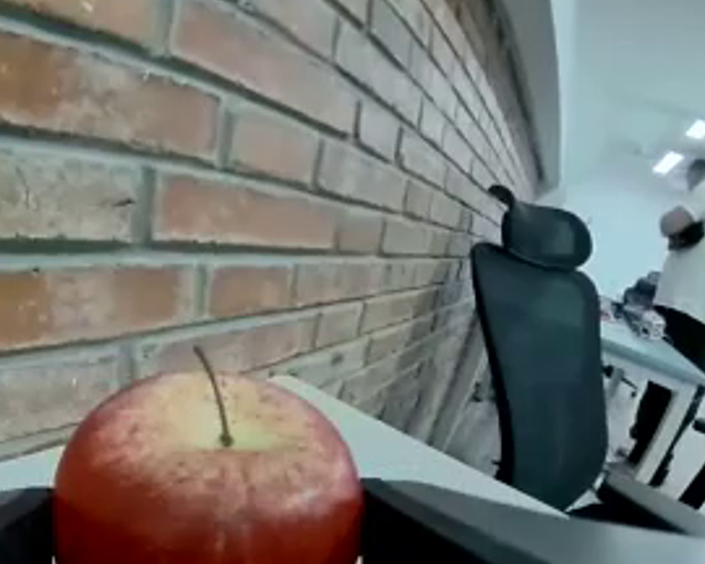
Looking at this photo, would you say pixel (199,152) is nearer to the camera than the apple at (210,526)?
nope
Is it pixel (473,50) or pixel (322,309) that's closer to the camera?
pixel (322,309)
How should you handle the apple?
Grip it gently around its sides with just enough force to hold it, so it doesn't bruise or slip, and avoid pulling on the stem.
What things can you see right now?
I can see an apple, a brick wall, a black office chair with a headrest, white tables, ceiling lights and part of a person.
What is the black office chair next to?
The black office chair is next to a brick wall.
